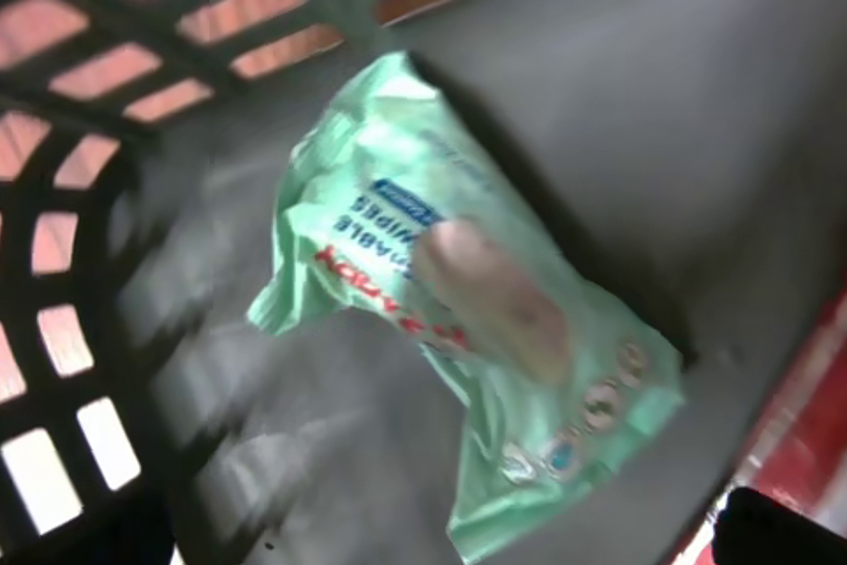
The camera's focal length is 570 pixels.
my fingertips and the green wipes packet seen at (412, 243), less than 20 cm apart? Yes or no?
Yes.
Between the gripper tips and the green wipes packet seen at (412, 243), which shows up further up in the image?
The green wipes packet seen at (412, 243).
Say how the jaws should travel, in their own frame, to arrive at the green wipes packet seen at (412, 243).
Left by 0.6 cm, up by 2.5 cm and forward by 6.7 cm.
